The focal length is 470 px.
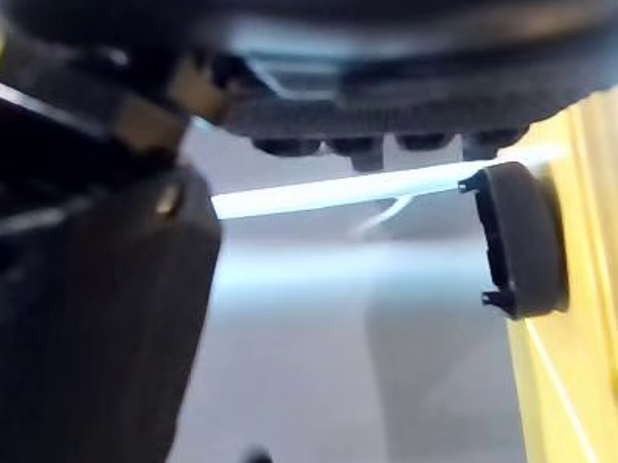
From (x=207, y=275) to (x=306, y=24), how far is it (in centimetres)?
4.4

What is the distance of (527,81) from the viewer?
59 mm

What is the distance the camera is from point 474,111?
68 mm

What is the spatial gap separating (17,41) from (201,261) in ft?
0.12

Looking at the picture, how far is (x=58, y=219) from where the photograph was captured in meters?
0.05

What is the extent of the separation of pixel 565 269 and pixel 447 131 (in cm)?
34.3

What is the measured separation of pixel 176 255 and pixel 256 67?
0.095 ft

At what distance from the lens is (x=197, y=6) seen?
0.05 meters

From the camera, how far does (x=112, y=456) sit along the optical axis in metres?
0.07

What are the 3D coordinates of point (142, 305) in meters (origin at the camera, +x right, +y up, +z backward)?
(-0.023, -0.010, -0.066)

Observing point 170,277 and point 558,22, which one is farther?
point 170,277

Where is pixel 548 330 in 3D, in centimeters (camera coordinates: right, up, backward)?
(23.3, -9.7, -43.9)

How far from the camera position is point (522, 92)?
62 millimetres

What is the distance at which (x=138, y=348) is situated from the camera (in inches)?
2.65

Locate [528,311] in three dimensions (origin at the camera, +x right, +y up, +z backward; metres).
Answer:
(0.182, -0.067, -0.375)

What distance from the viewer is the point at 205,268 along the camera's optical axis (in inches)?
3.05

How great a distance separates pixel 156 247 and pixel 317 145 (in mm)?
42

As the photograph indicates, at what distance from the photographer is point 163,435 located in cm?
8.2

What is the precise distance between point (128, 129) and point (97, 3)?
0.01 metres
